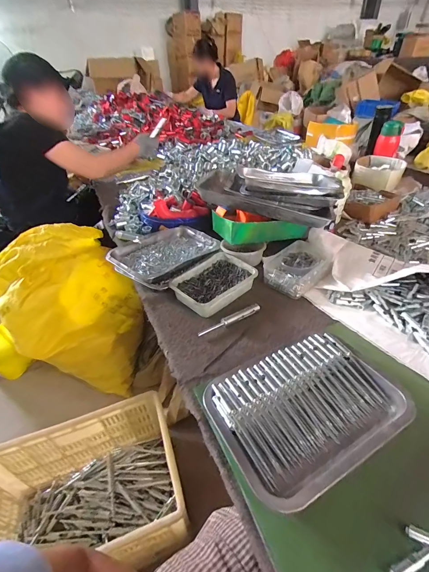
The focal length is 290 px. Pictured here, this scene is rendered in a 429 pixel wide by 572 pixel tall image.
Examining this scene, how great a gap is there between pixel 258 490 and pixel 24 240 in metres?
1.04

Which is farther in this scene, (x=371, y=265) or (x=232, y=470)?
(x=371, y=265)

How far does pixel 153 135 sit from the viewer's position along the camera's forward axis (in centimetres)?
142.2

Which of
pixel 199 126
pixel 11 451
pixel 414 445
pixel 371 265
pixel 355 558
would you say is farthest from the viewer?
pixel 199 126

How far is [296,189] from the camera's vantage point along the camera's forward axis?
68.6cm

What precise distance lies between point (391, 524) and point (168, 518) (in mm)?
466

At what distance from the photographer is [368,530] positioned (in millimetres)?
312

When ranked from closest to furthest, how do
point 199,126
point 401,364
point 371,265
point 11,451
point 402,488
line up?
point 402,488, point 401,364, point 371,265, point 11,451, point 199,126

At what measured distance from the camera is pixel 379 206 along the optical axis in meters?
0.88

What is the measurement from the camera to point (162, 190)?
40.10 inches

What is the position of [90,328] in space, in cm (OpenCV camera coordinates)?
(-46.2, 16.0, 106.4)

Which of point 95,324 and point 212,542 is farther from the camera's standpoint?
point 95,324

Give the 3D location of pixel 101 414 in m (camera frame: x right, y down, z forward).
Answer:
(-0.314, 0.358, 0.797)

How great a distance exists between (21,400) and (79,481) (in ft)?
1.96

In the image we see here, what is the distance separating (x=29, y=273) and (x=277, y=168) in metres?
0.95

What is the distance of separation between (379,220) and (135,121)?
214.1cm

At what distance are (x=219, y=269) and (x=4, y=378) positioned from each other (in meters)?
1.20

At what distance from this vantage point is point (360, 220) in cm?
88.0

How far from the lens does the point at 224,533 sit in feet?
1.43

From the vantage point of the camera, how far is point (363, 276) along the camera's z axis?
63.7cm

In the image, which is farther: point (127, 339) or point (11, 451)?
point (127, 339)

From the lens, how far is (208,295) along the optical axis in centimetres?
62.9

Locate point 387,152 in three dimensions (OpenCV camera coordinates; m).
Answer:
(0.684, -0.531, 1.128)
